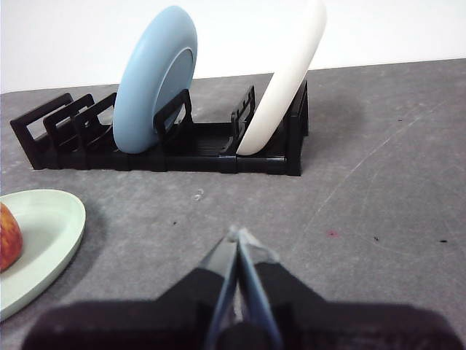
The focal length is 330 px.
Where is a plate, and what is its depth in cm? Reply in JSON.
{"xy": [159, 71], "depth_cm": 35.5}
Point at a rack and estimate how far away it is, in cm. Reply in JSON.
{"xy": [191, 149], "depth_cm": 47.1}
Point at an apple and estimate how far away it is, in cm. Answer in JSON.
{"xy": [10, 232], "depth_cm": 30.4}
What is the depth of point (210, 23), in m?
0.727
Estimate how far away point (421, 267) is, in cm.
25.8
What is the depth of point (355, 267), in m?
0.266
